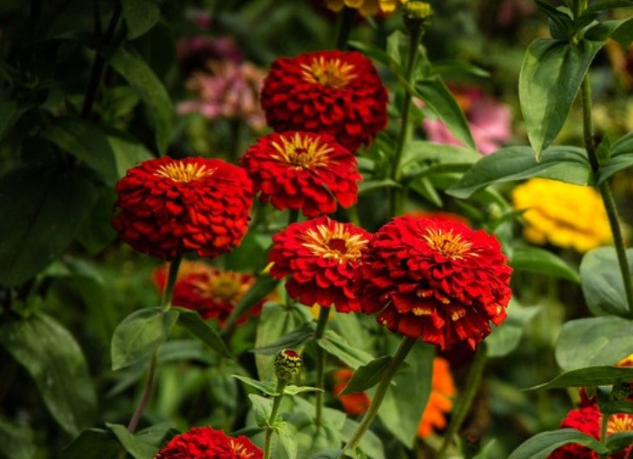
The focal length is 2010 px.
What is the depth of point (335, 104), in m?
0.945
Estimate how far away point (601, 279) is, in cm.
98.7
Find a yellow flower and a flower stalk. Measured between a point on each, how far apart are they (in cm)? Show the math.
Yellow flower: pixel (562, 214), depth ≈ 132.5 cm
Flower stalk: pixel (379, 393), depth ≈ 82.0 cm
Difference across the image ≈ 15.6 cm
Depth difference = 132.5 − 82.0 = 50.5 cm
Straight-line distance = √(difference across the image² + depth difference²) = √(15.6² + 50.5²) = 52.9 cm
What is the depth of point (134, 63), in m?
1.015
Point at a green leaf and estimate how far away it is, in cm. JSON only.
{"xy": [524, 169], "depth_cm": 93.3}
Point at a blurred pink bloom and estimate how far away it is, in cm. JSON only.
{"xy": [478, 122], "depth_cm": 152.0}
